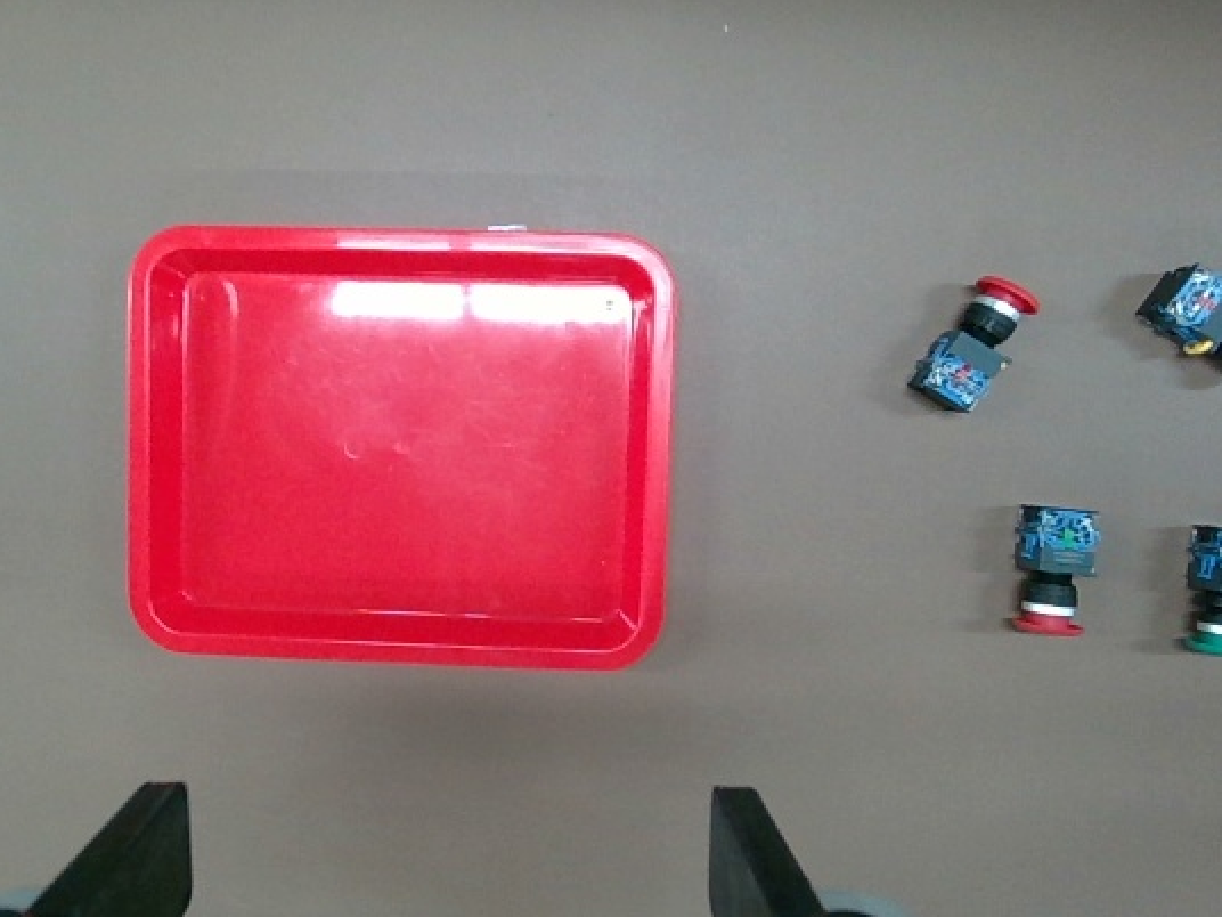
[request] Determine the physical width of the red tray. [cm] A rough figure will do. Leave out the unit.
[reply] 33
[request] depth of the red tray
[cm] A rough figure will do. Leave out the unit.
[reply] 53
